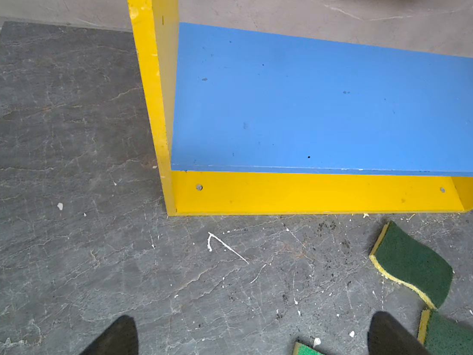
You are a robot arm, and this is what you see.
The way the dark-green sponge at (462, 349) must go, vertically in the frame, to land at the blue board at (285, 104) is up.
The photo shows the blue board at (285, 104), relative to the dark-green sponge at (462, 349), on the left.
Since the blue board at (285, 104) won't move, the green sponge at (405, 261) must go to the left in the image to meet it.
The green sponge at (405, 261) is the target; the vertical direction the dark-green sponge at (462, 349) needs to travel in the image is up.
